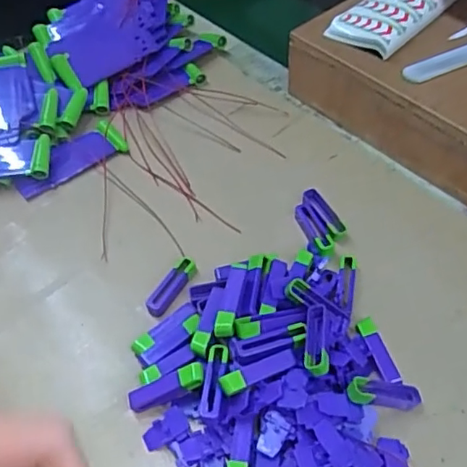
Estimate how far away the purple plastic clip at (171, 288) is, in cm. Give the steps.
Edge pixels: (192, 260), (149, 314)
Real size ~ 4.6 cm
Apparent size = sqrt((192 - 149)**2 + (314 - 260)**2) = 69 px
Focal length ~ 570 px
Depth = focal length * real size / apparent size = 570 * 4.6 / 69 = 38.0 cm
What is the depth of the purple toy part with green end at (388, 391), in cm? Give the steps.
Edge pixels: (346, 389), (421, 399)
Real size ~ 4.3 cm
Apparent size = sqrt((421 - 346)**2 + (399 - 389)**2) = 76 px
Depth = focal length * real size / apparent size = 570 * 4.3 / 76 = 32.2 cm
